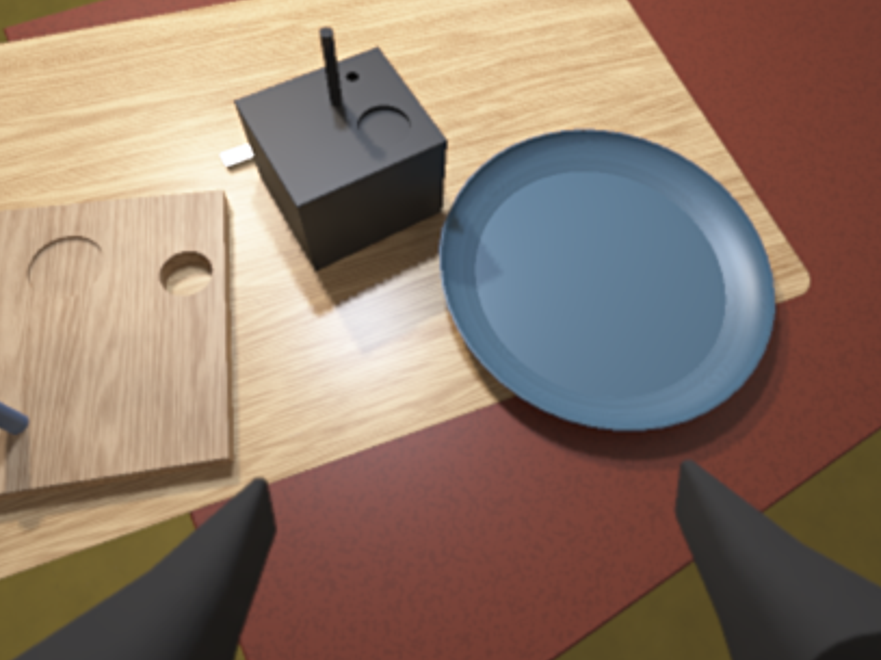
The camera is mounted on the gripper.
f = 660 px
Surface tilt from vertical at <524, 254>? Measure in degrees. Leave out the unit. 90
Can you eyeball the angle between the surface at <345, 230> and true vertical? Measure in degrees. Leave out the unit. 0
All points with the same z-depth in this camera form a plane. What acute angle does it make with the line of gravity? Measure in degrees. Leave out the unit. 67
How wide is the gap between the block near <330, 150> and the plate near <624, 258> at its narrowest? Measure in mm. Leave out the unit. 8
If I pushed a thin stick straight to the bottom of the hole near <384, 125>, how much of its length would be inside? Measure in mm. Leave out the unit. 4
